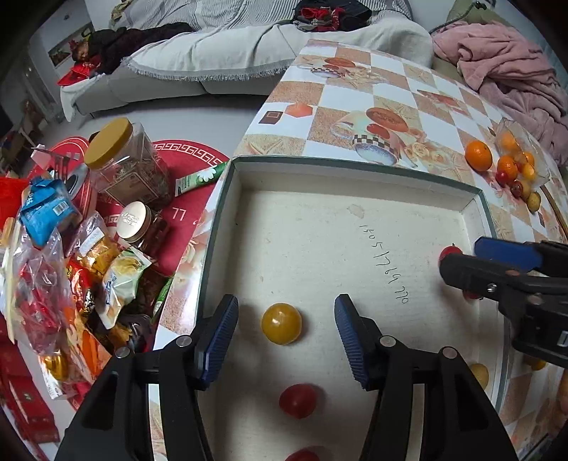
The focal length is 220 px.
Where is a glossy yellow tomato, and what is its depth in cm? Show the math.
Position in the image: (280, 324)
Opposite edges: (263, 314), (300, 332)
Apparent size = sqrt((300 - 263)^2 + (332 - 314)^2) = 41 px
Actual size ≈ 2.3 cm
Distance from the camera = focal length * actual size / apparent size = 220 * 2.3 / 41 = 12.3 cm
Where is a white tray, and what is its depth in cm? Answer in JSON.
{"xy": [294, 225], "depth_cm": 15.5}
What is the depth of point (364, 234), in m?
0.150
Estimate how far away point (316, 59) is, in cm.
27.6
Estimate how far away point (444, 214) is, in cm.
15.7
